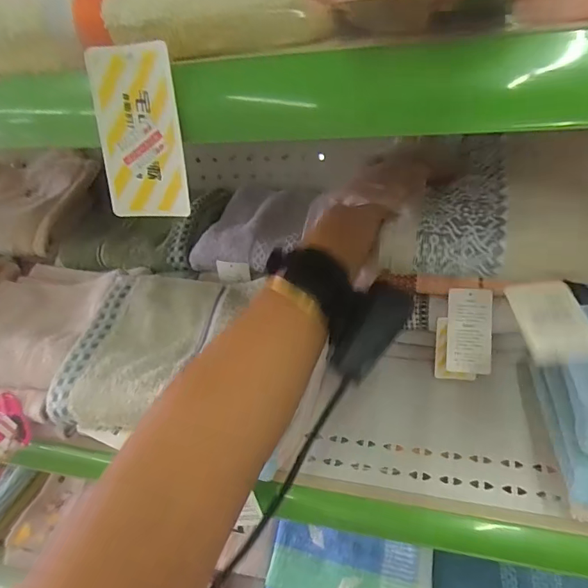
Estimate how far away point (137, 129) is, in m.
0.193
